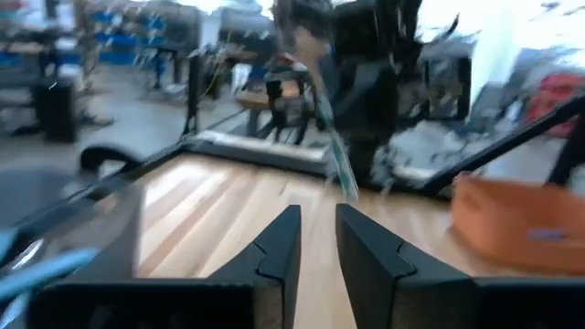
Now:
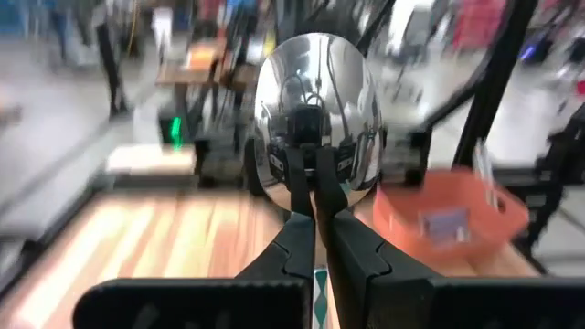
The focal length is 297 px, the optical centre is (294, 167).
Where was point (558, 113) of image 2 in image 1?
out of view
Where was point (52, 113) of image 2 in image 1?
[135, 126]
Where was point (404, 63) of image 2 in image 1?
[468, 137]
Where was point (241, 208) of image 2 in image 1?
[313, 185]
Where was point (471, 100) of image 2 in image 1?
[573, 117]
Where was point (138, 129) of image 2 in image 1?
hidden
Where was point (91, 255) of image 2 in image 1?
[176, 187]
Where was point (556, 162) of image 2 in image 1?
out of view
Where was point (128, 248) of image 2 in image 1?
[207, 189]
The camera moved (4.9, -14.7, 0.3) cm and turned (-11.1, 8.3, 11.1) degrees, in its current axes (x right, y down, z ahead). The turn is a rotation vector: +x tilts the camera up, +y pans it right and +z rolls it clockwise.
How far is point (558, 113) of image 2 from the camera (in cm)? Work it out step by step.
Match in image 1: out of view, so can't triangulate
Depth ≈ 350.4 cm
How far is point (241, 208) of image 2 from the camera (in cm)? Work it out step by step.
Match in image 1: (313, 185)
Lens distortion: small
Without the rotation = (313, 185) rotated by (11.1, -8.3, -11.1) degrees = (268, 128)
Shift in y = 128 − 208 = -80 px
Pixels from centre = 128 − 167 = -39 px
Depth = (focal length × move down − pixels from centre × move ahead) / shift = (297 × (-14.7) − (-39) × 0.3) / (-80) = (-4365.9 − (-11.7)) / (-80) = -4354.2 / (-80) = 54.4 cm
